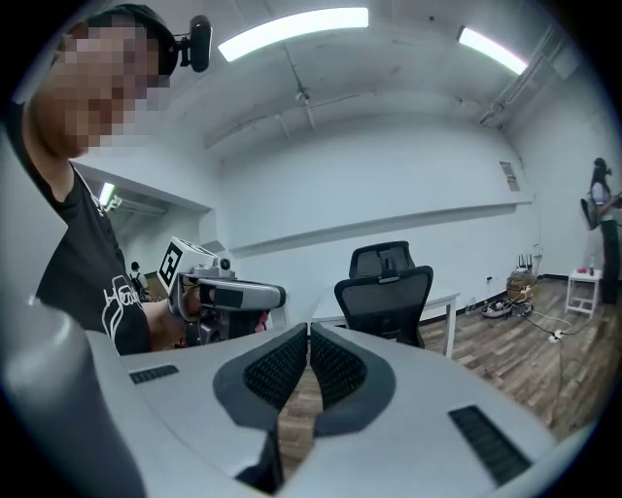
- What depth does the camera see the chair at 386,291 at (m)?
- 0.67 m
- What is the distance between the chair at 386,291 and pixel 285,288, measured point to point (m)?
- 1.52 m
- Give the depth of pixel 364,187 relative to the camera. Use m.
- 1.67 m
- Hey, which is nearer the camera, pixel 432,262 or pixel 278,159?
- pixel 432,262
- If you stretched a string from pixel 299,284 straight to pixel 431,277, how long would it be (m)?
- 1.54 m
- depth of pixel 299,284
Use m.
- 1.92 m
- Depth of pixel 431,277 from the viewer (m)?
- 0.62 m
